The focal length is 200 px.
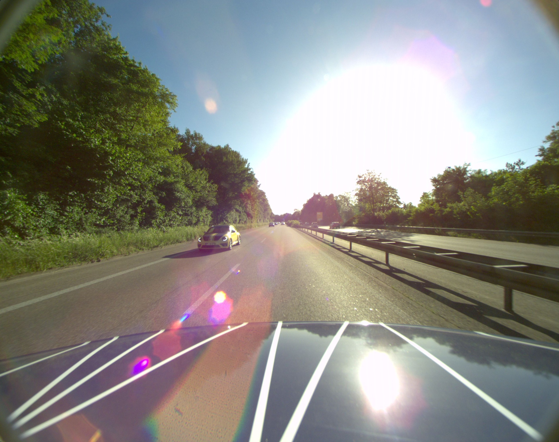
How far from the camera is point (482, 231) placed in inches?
646

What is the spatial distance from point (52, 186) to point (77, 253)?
4.89 metres

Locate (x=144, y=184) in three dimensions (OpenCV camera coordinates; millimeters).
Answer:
(-12120, -3437, 17532)

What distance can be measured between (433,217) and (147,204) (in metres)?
32.3

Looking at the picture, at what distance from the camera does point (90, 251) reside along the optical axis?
9.05 meters

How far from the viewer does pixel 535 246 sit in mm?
12002

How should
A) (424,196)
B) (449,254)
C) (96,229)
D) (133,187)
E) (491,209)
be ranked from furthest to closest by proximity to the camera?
(424,196) → (491,209) → (133,187) → (96,229) → (449,254)

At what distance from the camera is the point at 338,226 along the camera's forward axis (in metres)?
42.0

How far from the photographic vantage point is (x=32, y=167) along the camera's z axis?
33.8 ft

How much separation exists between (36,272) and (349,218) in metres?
66.6

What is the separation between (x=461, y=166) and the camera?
1418 inches

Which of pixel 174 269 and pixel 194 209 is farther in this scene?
pixel 194 209

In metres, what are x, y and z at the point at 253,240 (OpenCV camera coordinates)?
(-2.54, 1.58, 18.33)

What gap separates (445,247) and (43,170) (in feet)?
83.4

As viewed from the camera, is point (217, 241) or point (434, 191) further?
point (434, 191)

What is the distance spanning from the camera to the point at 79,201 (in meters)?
11.6

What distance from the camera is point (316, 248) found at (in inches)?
459

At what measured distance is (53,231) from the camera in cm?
999

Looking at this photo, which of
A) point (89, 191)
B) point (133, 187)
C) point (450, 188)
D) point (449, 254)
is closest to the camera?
point (449, 254)

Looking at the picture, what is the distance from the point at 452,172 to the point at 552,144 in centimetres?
1134

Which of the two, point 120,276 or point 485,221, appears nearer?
point 120,276

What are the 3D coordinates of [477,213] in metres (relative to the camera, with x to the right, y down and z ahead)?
(19.21, -0.91, 19.19)

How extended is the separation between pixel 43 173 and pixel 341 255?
15.5 metres
